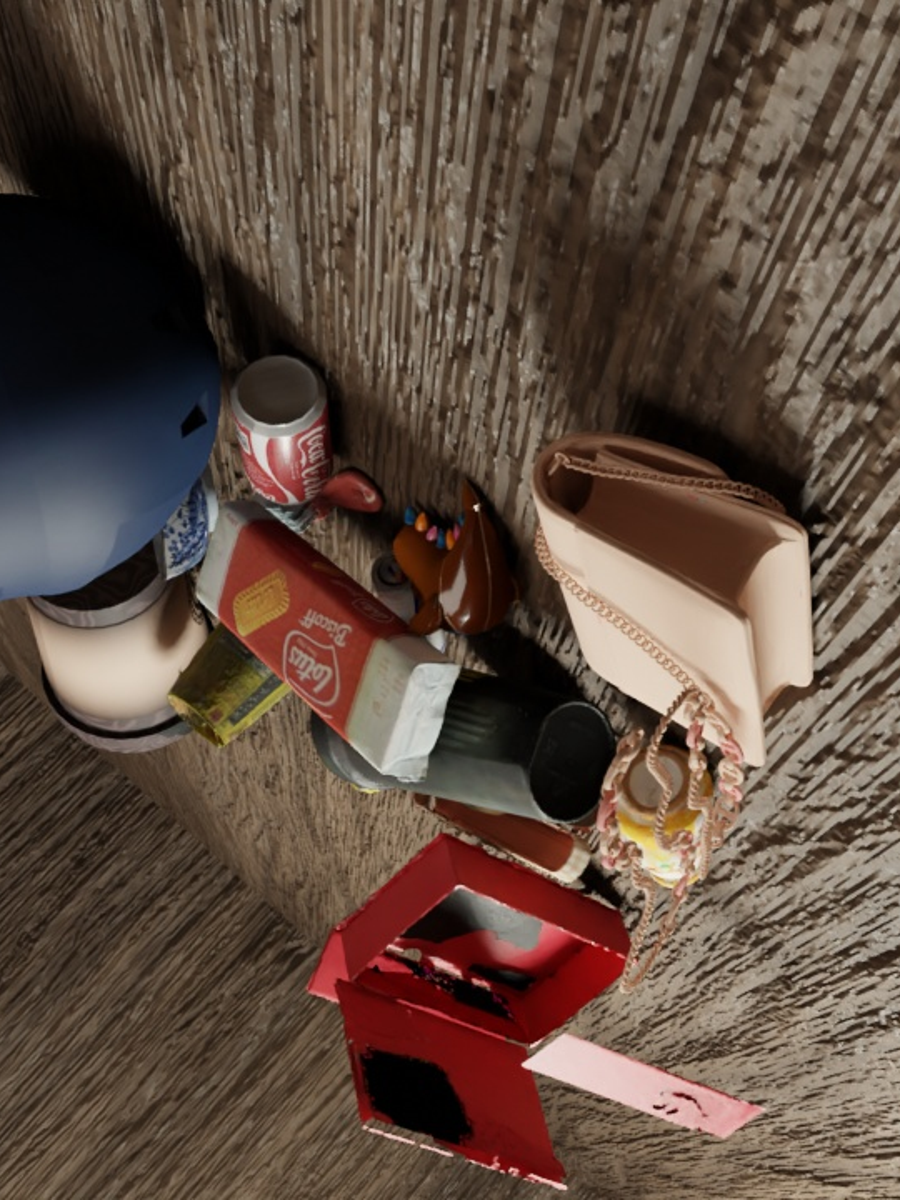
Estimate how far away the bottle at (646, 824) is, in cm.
90.8
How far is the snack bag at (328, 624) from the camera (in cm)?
93.0
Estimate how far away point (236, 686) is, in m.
1.276
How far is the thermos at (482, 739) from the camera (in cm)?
93.2
